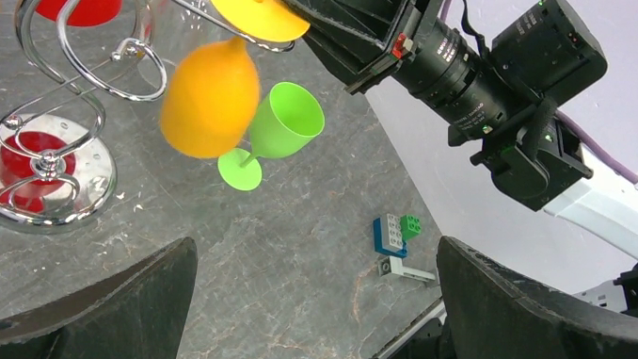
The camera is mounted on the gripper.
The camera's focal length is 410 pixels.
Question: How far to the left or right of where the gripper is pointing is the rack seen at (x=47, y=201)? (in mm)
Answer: Left 295 millimetres

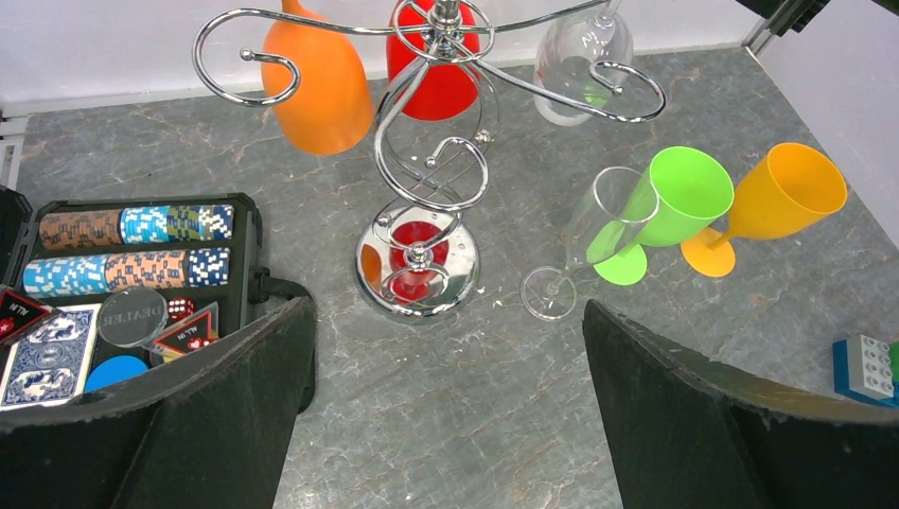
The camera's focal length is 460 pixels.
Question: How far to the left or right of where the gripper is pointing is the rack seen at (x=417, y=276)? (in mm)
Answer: Left 40 millimetres

